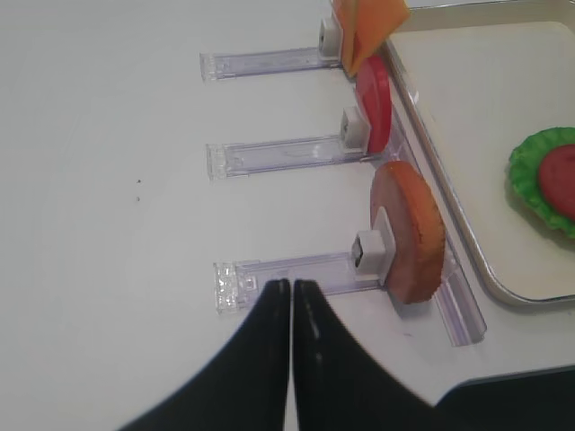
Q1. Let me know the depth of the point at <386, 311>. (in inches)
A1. Approx. 12.6 inches.

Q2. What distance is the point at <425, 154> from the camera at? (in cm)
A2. Approx. 40.0 centimetres.

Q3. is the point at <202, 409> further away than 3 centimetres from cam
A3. Yes.

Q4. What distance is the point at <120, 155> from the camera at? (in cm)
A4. Approx. 40.7 centimetres.

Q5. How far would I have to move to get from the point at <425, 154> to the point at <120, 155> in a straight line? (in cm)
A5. Approx. 27.9 centimetres.

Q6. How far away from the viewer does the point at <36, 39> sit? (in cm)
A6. Approx. 51.6 centimetres.

